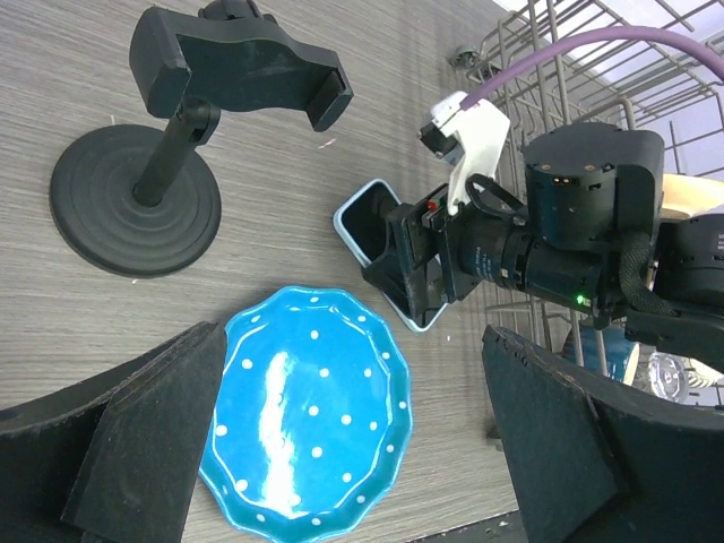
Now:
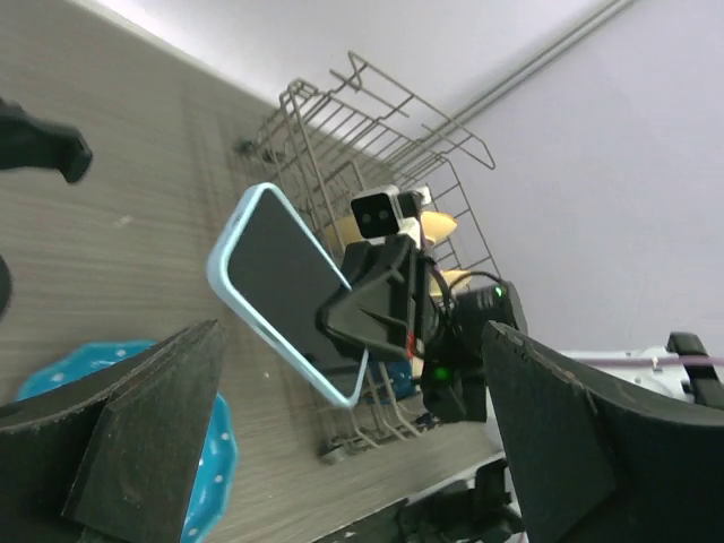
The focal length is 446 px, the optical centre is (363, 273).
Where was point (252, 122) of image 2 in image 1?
[475, 27]
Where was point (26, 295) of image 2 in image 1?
[233, 222]
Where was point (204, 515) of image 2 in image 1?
[371, 484]
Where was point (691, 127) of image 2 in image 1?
out of view
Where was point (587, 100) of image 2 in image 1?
out of view
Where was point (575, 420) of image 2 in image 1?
on the gripper
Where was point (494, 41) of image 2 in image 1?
out of view
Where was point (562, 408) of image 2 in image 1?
on the gripper
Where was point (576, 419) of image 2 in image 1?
on the gripper
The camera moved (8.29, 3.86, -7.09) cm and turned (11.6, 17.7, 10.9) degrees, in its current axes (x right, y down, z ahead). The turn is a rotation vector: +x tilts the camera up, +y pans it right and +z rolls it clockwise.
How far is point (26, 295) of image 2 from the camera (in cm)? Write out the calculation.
In image 1: (233, 222)
Lens distortion: small
With the camera's turn undone = (233, 222) rotated by (-11.6, -17.7, -10.9) degrees = (63, 356)
Shift in y = 356 - 295 = 61 px
Pixels from centre = 356 - 273 = 83 px
Depth = (focal length × move down - pixels from centre × move ahead) / shift = (446 × 3.86 - 83 × (-7.09)) / 61 = (1721.56 - (-588.47)) / 61 = 2310.03 / 61 = 37.9 cm
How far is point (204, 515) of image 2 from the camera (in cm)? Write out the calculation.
In image 1: (371, 484)
Lens distortion: small
With the camera's turn undone = (371, 484) rotated by (-11.6, -17.7, -10.9) degrees = (279, 625)
Shift in y = 625 - 515 = 110 px
Pixels from centre = 625 - 273 = 352 px
Depth = (focal length × move down - pixels from centre × move ahead) / shift = (446 × 3.86 - 352 × (-7.09)) / 110 = (1721.56 - (-2495.68)) / 110 = 4217.24 / 110 = 38.3 cm
